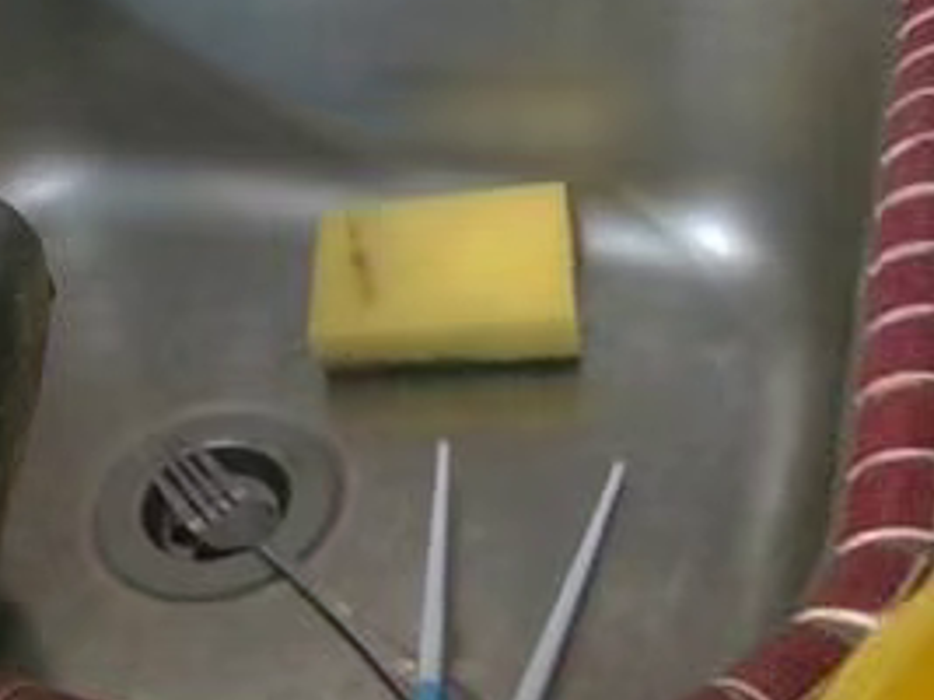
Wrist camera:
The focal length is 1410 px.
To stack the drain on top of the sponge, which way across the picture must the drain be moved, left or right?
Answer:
right
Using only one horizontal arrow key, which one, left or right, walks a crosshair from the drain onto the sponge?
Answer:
right
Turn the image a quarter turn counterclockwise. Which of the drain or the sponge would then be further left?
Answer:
the sponge
